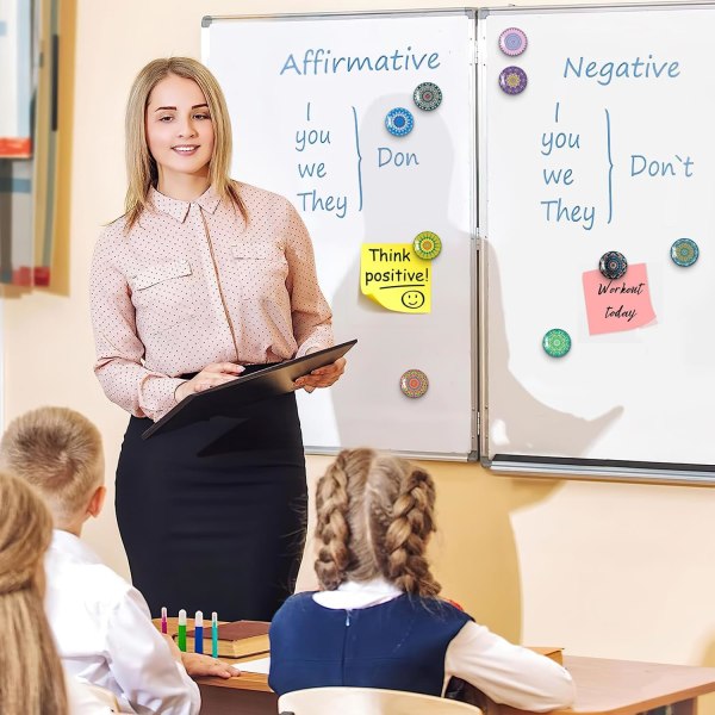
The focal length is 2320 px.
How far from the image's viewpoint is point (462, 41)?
616 centimetres

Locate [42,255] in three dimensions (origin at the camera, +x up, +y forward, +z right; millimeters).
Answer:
(306, 6954, -947)

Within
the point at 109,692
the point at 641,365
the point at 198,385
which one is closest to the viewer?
the point at 109,692

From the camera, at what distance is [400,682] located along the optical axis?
3298mm

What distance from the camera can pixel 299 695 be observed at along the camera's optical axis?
3.06 meters

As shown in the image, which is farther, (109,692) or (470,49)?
(470,49)

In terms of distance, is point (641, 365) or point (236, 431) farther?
point (641, 365)

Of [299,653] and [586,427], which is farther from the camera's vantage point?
[586,427]

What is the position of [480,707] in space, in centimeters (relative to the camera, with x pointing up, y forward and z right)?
(-53, 350, 19)

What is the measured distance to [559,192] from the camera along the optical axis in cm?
606

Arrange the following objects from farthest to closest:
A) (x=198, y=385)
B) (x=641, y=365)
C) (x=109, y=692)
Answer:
(x=641, y=365)
(x=198, y=385)
(x=109, y=692)

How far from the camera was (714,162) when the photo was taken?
584 cm

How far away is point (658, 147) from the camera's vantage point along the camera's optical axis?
5913mm

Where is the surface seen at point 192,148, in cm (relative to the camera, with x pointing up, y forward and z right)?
(45, 503, -36)

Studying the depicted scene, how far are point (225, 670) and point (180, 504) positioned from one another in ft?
4.10

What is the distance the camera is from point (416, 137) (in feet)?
20.5

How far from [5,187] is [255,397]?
7.42ft

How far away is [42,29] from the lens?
22.5 ft

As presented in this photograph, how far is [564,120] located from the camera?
605 centimetres

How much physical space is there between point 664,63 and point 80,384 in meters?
2.12

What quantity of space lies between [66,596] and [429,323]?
2.96 m

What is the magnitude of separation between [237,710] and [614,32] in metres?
2.65

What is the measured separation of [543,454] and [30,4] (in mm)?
2085
